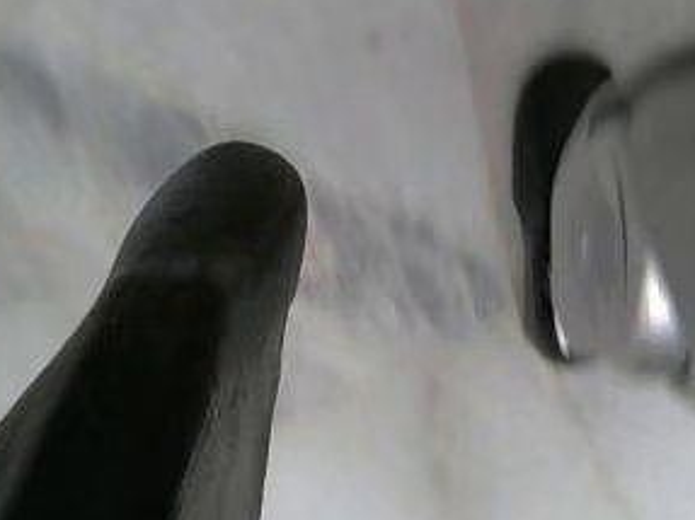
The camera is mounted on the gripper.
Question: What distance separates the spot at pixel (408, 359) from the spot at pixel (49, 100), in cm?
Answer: 28.9 cm.

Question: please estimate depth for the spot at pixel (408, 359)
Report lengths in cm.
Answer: 66.3 cm.

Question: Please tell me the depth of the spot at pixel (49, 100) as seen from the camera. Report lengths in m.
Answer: 0.654 m.

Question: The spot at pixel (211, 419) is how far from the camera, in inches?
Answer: 2.7 in.

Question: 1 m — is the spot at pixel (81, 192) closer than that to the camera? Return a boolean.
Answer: True

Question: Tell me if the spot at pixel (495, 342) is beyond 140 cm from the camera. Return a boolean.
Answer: False

